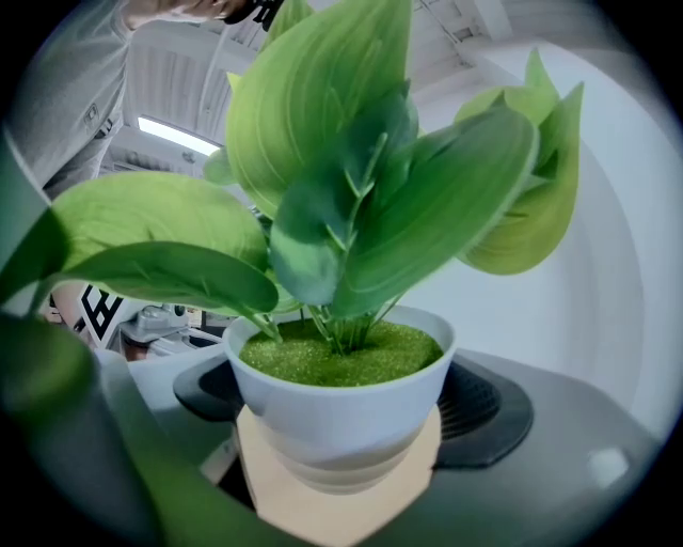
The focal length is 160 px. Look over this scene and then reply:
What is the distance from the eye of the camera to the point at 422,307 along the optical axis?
65.1 cm

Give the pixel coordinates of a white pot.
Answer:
[342,396]
